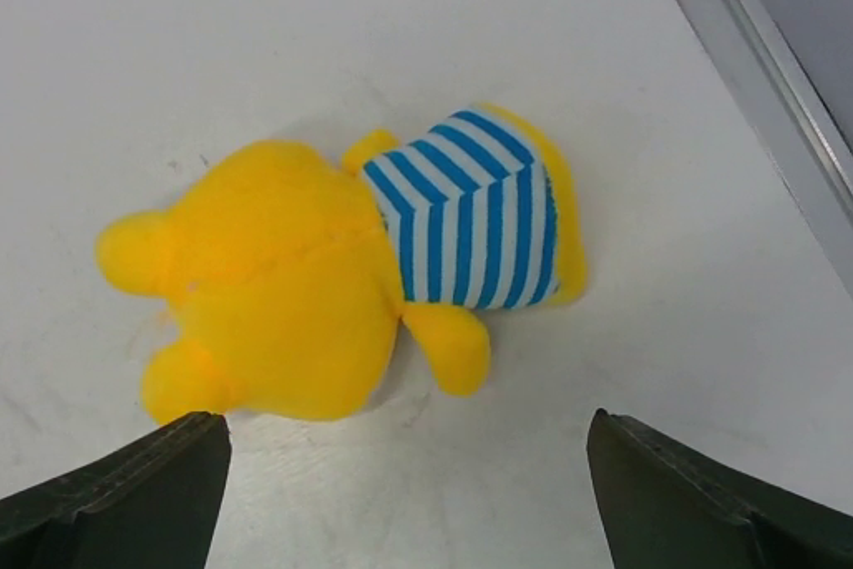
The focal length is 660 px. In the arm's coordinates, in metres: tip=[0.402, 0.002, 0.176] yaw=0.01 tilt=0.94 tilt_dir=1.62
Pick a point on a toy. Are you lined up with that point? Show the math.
Toy: at (291, 262)
Spot straight below the gripper: (416, 400)
Gap right in the image ~ -0.046 m
Gap up in the image ~ 0.054 m
Image right, in the arm's axes = (cos(yaw), sin(yaw)) = (cos(0.01), sin(0.01)) = (1.000, 0.010)
Image up, in the arm's axes = (-sin(yaw), cos(yaw)) = (-0.010, 1.000)
Move = gap right * image right + gap up * image up = -0.046 * (1.000, 0.010) + 0.054 * (-0.010, 1.000) = (-0.047, 0.054) m
New position = tip + move = (0.402, 0.002) + (-0.047, 0.054) = (0.355, 0.056) m
Distance to move = sqrt((-0.047)**2 + 0.054**2) = 0.072 m
Lined up (within 0.02 m)? 0.072 >= 0.02, so no
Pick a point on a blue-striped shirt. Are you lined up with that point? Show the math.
Blue-striped shirt: at (465, 201)
Spot straight below the gripper: (416, 400)
Gap right in the image ~ 0.020 m
Gap up in the image ~ 0.079 m
Image right, in the arm's axes = (cos(yaw), sin(yaw)) = (cos(0.01), sin(0.01)) = (1.000, 0.010)
Image up, in the arm's axes = (-sin(yaw), cos(yaw)) = (-0.010, 1.000)
Move = gap right * image right + gap up * image up = 0.020 * (1.000, 0.010) + 0.079 * (-0.010, 1.000) = (0.019, 0.079) m
New position = tip + move = (0.402, 0.002) + (0.019, 0.079) = (0.421, 0.081) m
Distance to move = sqrt(0.019**2 + 0.079**2) = 0.081 m
Lined up (within 0.02 m)? 0.081 >= 0.02, so no
